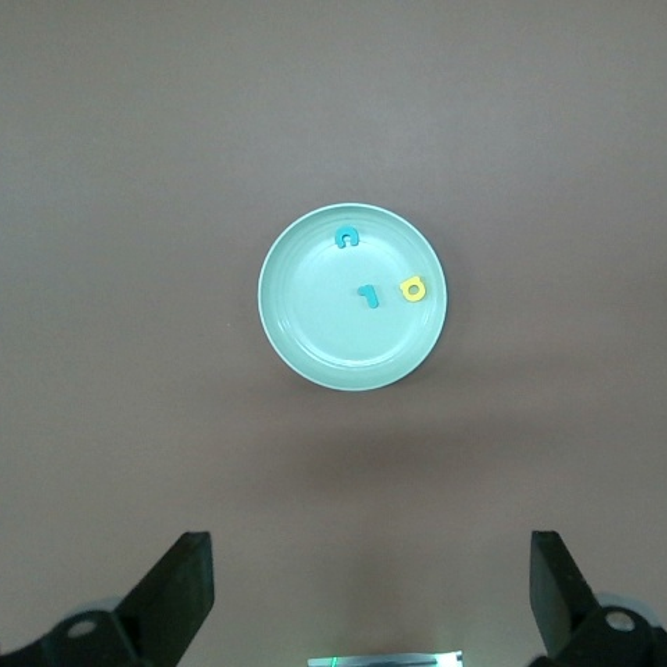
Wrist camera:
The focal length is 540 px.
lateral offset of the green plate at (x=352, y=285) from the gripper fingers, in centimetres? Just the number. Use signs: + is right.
-5.0
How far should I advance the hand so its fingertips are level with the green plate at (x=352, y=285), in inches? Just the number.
16.9
